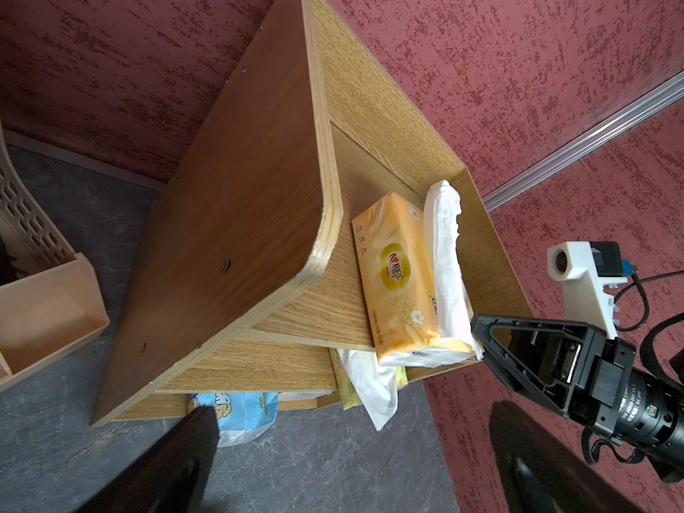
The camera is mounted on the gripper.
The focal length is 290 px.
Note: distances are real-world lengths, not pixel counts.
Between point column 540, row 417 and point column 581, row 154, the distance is 62 cm.
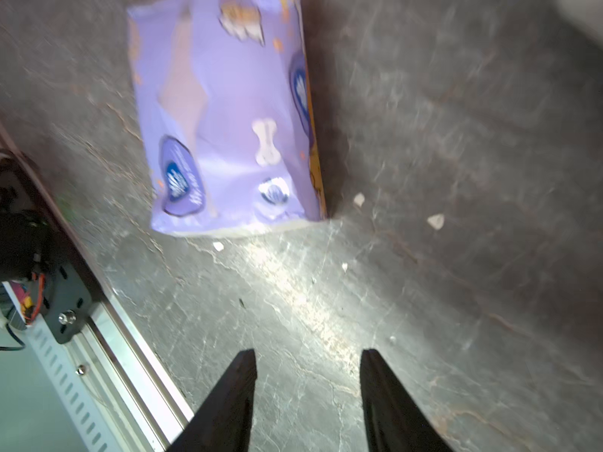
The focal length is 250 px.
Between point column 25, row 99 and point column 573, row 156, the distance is 49 cm.
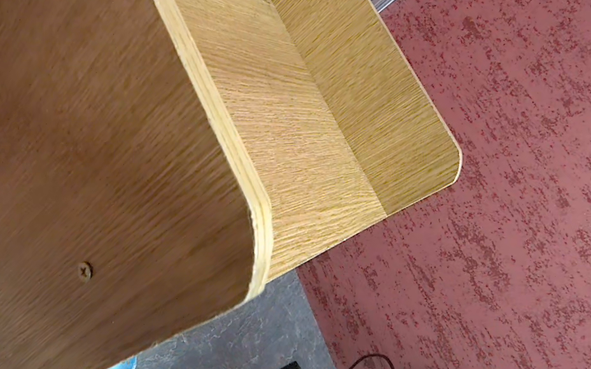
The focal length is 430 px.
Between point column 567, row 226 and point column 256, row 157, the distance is 60 cm.
